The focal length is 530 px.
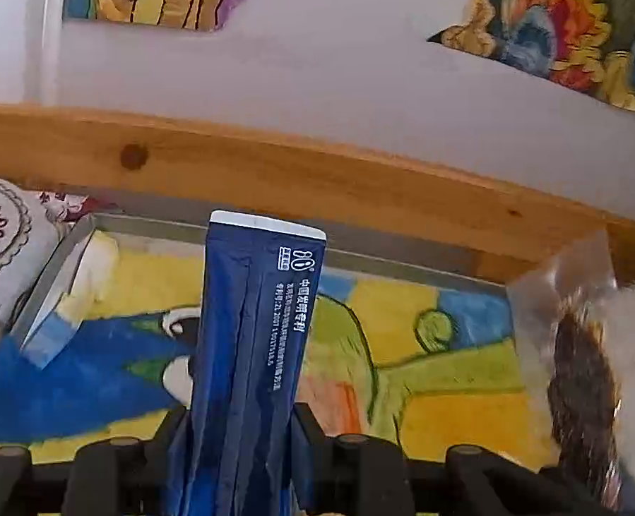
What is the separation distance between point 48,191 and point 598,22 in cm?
49.2

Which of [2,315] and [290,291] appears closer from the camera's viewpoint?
[290,291]

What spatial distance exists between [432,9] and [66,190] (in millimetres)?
322

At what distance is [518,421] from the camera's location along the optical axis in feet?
1.120

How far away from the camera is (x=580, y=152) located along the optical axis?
449mm

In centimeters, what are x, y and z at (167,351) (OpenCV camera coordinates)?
(-9.5, 6.0, 32.0)

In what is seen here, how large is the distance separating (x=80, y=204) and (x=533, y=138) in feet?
1.272

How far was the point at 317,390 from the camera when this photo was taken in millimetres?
326

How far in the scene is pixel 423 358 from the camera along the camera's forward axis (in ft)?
1.217

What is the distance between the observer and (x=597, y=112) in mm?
432

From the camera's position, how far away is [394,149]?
438 millimetres

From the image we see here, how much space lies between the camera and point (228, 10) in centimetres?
37.5

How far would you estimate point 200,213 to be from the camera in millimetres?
379

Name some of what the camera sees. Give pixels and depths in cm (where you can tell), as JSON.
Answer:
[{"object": "blue sachet", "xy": [254, 337]}, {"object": "tray", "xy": [63, 260], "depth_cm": 32.5}]

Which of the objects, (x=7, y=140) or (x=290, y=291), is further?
(x=7, y=140)

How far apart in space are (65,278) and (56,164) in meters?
0.089

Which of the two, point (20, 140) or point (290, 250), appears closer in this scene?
point (290, 250)

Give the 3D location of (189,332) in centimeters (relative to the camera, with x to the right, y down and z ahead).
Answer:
(-8.5, 5.0, 33.8)
